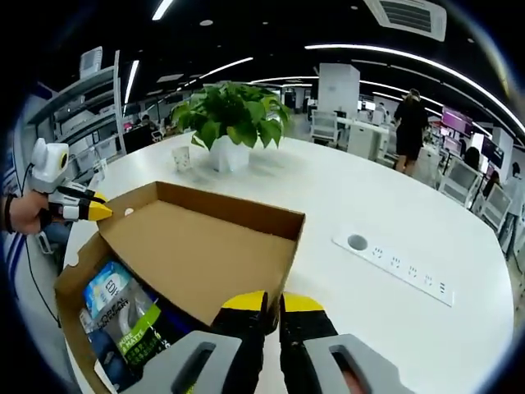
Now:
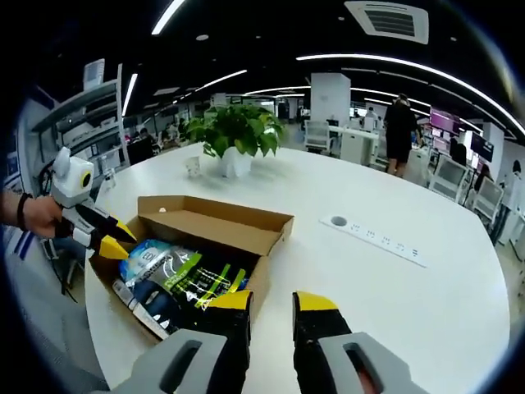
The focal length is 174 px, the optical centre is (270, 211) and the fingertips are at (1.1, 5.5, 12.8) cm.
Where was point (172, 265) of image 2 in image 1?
[128, 316]
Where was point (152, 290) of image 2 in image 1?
[108, 348]
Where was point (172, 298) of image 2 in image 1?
[128, 367]
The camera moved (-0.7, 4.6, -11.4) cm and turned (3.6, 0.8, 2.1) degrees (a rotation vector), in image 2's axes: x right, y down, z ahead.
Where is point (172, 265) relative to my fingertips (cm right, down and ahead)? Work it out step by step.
In image 1: (128, 316)
Lens distortion: too large to triangulate
Estimated depth ≈ 21.7 cm
Right of the camera ≈ -14.3 cm
Down from the camera ≈ 8.0 cm
From the fingertips = (right, down, depth) - fingertips = (-14.3, 8.0, 21.7) - (1.1, 5.5, 12.8) = (-15.4, 2.5, 8.9) cm
Would closing now pinch that exact spot? no
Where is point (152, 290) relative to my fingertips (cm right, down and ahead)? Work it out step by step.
In image 1: (108, 348)
Lens distortion: too large to triangulate
Estimated depth ≈ 17.2 cm
Right of the camera ≈ -15.6 cm
Down from the camera ≈ 10.5 cm
From the fingertips = (right, down, depth) - fingertips = (-15.6, 10.5, 17.2) - (1.1, 5.5, 12.8) = (-16.7, 5.0, 4.4) cm
Would closing now pinch that exact spot? no
